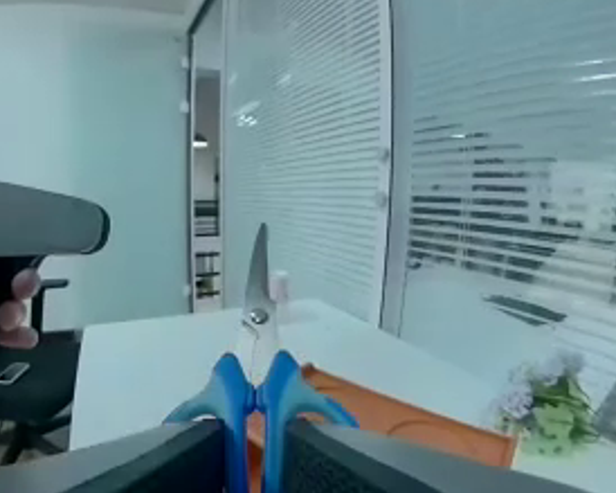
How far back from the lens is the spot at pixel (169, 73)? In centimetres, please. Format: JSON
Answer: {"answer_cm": 208.2}
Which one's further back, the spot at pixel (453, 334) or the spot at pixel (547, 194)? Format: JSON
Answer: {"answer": "spot at pixel (453, 334)"}
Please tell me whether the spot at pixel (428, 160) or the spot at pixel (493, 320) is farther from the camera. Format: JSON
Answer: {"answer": "spot at pixel (428, 160)"}
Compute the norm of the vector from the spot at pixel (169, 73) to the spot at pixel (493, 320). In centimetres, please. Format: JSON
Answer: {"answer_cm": 239.3}
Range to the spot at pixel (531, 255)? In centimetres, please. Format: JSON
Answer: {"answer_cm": 47.6}
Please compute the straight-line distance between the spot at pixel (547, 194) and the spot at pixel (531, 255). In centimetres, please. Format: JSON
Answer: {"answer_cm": 9.3}
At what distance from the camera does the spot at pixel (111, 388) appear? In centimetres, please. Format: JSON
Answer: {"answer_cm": 42.6}
